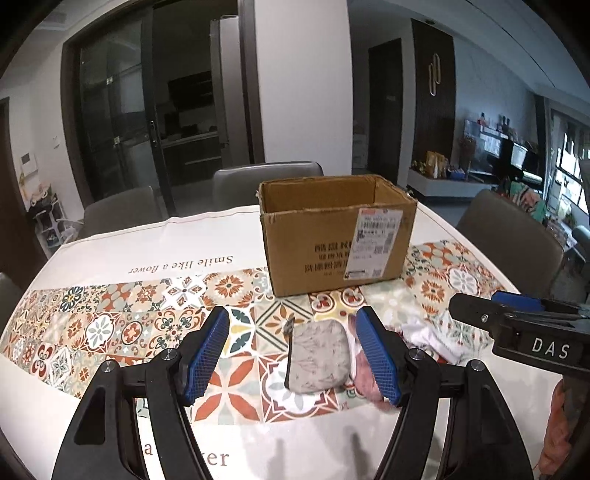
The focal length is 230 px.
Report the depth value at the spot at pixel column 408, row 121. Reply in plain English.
Looks like 206 cm.

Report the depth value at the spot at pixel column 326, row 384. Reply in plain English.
Looks like 23 cm.

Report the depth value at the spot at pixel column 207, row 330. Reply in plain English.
Looks like 9 cm.

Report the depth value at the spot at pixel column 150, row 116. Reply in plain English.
Looks like 110 cm.

